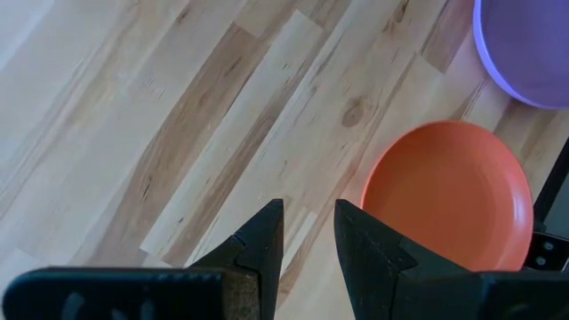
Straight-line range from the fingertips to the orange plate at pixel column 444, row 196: 27 cm.
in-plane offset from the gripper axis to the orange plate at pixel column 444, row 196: 17 cm to the right, then 9 cm down.
